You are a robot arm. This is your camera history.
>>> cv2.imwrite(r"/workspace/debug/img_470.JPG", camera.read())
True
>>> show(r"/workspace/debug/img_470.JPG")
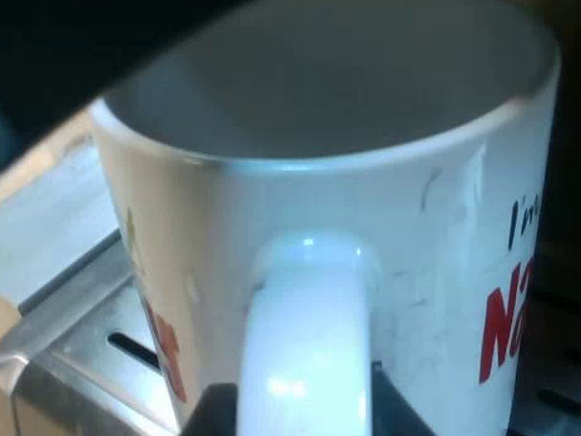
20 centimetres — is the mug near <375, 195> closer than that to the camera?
yes
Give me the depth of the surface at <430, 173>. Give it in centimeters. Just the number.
11.6
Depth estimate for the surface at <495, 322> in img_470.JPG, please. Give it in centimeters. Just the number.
14.0
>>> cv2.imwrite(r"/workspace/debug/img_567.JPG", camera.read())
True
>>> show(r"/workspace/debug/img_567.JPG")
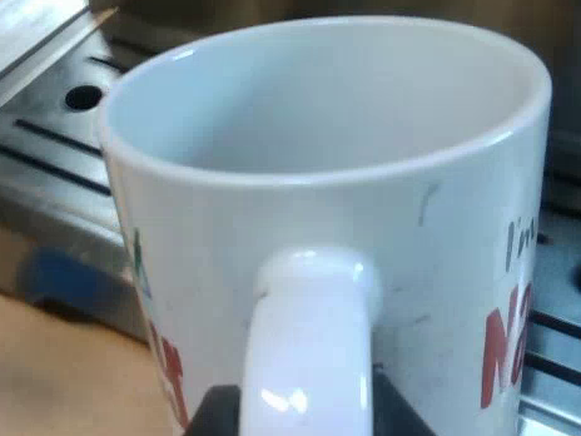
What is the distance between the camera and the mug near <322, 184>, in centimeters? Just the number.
11.3
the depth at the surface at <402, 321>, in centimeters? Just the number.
12.9
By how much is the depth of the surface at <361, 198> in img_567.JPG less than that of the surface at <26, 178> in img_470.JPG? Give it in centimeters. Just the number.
25.9
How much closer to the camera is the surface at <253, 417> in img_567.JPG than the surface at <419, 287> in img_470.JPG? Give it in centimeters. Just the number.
3.2
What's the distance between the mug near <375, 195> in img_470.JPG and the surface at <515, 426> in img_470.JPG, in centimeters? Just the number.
10.0
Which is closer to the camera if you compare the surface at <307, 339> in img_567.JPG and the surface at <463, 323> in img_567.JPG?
surface at <307, 339> in img_567.JPG
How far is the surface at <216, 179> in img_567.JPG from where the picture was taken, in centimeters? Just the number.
11.4
